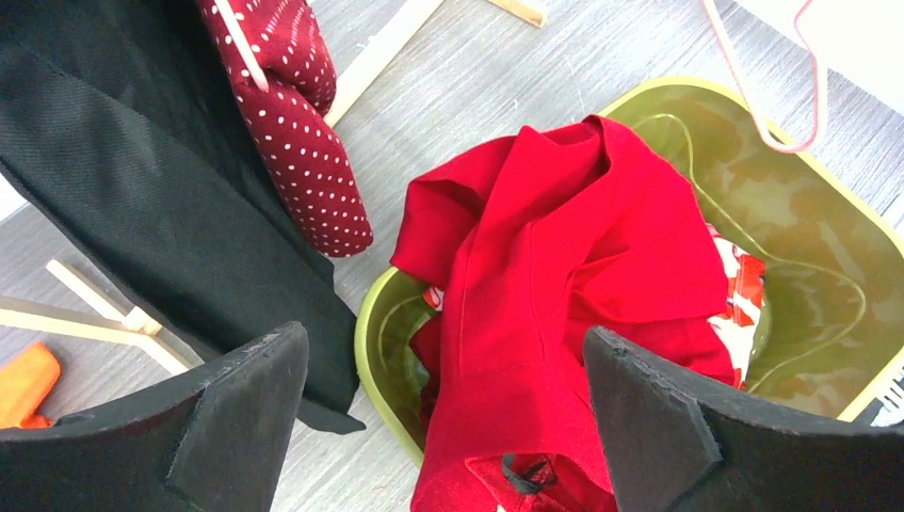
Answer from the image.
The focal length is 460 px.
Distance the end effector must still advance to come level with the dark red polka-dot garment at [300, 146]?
Roughly 12.1 centimeters

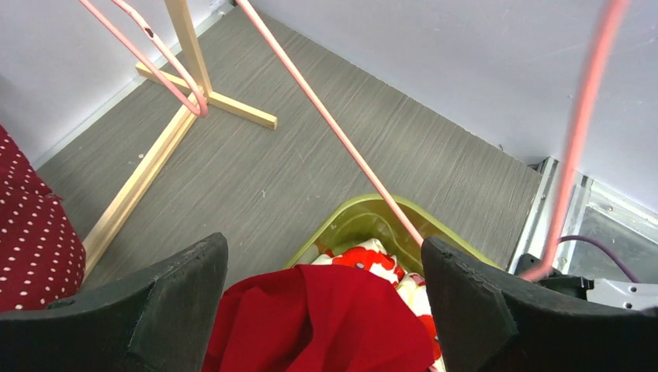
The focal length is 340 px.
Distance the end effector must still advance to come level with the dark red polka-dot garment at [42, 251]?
Roughly 4.3 centimeters

